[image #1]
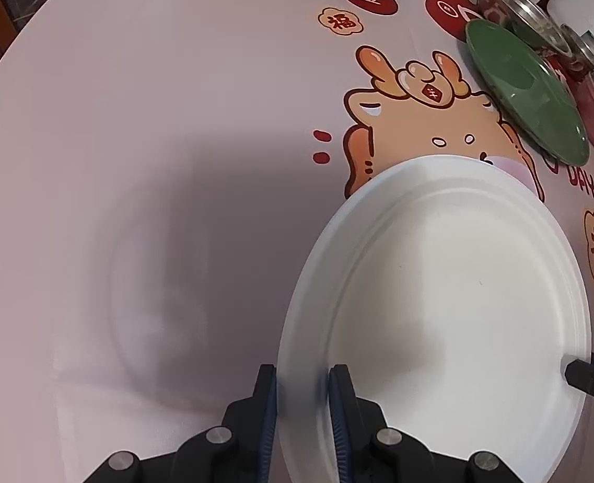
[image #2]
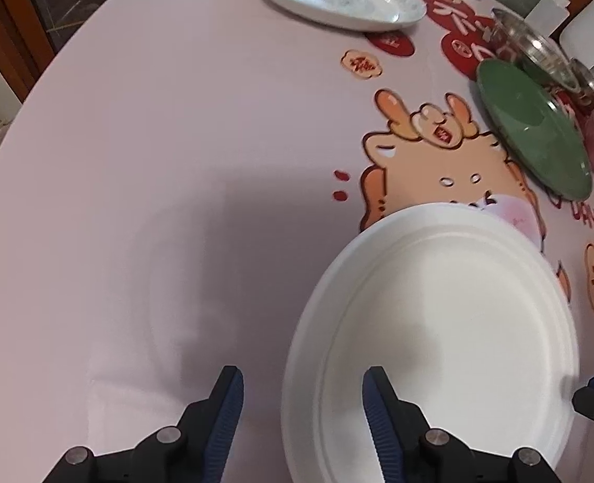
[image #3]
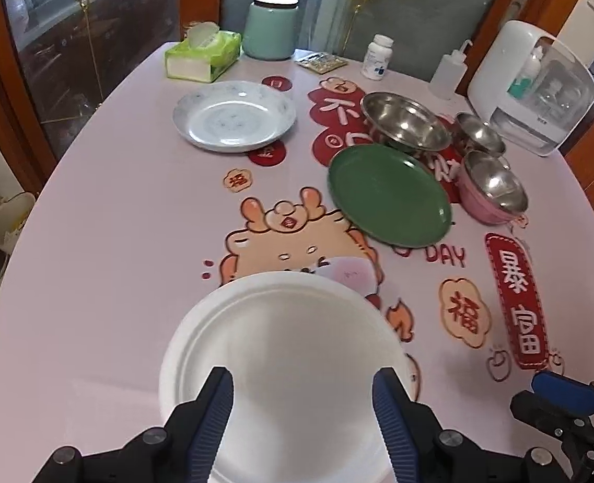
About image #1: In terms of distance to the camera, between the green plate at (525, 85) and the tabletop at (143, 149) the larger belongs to the green plate.
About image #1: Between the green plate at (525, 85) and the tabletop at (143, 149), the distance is 34.4 centimeters.
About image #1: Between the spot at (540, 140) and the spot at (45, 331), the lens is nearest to the spot at (45, 331).
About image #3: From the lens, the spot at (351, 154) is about 42.9 centimeters away.
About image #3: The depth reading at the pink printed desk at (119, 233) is 32.5 centimeters.
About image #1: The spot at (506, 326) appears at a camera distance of 15.5 centimeters.
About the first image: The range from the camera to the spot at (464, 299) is 15.3 centimeters.
